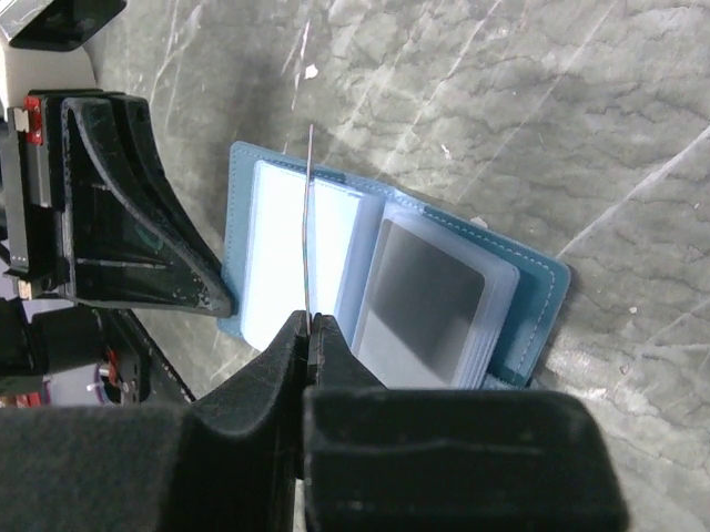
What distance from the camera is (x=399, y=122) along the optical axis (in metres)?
0.192

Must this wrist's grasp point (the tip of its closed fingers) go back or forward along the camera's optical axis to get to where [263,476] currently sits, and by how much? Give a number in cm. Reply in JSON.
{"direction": "back", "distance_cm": 9.7}

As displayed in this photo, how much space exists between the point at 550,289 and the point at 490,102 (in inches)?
2.57

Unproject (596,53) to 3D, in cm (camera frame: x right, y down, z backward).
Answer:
(6.9, -6.1, -13.9)

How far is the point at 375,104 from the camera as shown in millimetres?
199

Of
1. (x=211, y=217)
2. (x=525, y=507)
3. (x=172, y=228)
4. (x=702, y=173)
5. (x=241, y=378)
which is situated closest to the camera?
(x=525, y=507)

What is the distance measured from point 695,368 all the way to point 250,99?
0.231 meters

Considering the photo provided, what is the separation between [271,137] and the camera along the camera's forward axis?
25.4 centimetres

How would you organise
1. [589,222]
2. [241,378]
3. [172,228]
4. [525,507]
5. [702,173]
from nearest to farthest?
1. [525,507]
2. [241,378]
3. [702,173]
4. [589,222]
5. [172,228]

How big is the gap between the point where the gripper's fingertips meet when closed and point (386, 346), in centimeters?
5.4

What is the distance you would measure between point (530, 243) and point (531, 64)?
2.22 inches

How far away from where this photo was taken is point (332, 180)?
0.223 metres

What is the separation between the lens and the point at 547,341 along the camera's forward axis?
16.2cm

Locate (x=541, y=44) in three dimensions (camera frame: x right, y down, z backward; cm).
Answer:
(5.7, -6.8, -14.9)

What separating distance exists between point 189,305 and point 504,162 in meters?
0.171

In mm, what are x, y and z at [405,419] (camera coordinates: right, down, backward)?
(3, 10, -33)

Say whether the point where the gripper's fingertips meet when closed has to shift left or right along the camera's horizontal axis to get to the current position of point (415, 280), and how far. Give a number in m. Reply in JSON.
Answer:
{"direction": "right", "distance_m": 0.035}

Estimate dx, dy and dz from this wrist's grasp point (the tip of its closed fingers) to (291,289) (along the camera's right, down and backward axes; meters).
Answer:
(-0.017, -0.007, -0.073)

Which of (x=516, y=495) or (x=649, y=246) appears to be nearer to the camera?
(x=516, y=495)

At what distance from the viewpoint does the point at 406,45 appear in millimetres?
184

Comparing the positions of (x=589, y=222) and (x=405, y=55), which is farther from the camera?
(x=405, y=55)

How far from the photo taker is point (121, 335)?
1.448 ft

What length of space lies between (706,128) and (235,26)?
0.230 m

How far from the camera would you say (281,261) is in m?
0.223

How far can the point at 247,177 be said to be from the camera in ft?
0.753

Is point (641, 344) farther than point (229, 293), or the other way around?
point (229, 293)

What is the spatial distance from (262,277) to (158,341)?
22.2 centimetres
